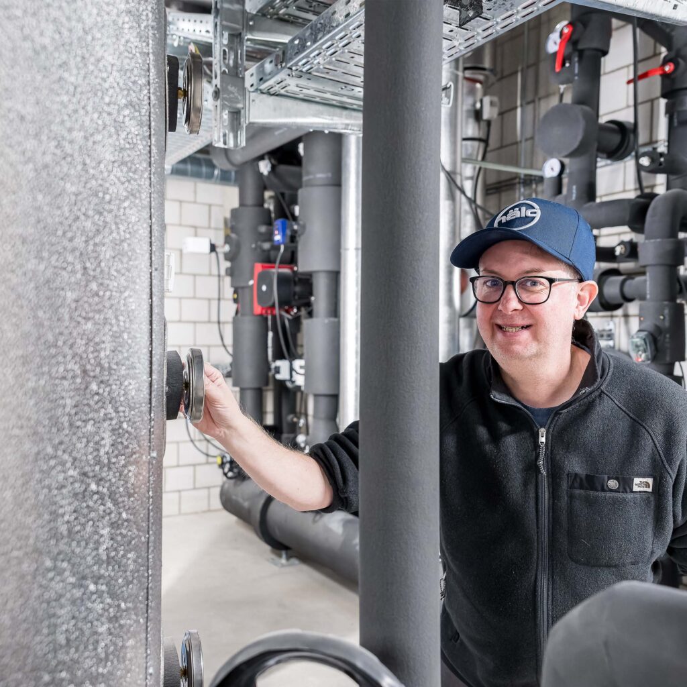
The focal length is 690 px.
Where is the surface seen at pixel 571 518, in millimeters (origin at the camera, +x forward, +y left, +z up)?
(1324, -436, -336)

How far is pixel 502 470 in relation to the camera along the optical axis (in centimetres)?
136

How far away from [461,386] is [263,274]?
299cm

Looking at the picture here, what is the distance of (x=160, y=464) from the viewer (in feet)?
1.82

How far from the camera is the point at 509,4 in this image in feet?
3.93

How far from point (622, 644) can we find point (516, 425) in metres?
1.09

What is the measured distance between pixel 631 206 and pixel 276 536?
8.41 feet

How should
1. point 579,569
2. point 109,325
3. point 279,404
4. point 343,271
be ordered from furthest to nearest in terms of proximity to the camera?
point 279,404 > point 343,271 > point 579,569 > point 109,325

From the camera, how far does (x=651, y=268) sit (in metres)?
2.84

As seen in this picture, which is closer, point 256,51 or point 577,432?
point 577,432

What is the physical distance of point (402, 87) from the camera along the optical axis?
548 millimetres

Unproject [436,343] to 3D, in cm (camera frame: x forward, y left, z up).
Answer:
(59, -8, 0)

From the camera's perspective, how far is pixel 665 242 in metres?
2.78

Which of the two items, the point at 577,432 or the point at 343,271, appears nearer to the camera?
the point at 577,432

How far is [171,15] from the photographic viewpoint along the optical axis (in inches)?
102

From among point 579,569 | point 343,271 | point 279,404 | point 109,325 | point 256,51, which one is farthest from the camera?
point 279,404

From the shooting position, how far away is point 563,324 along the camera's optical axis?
136 centimetres

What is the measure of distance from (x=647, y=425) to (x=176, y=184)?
4506 millimetres

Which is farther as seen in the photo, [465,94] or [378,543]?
[465,94]

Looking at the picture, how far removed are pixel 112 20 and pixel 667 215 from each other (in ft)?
8.95

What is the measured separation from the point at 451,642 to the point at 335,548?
198 centimetres

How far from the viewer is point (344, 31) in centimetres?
131

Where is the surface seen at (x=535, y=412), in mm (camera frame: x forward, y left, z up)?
(1377, -381, -138)
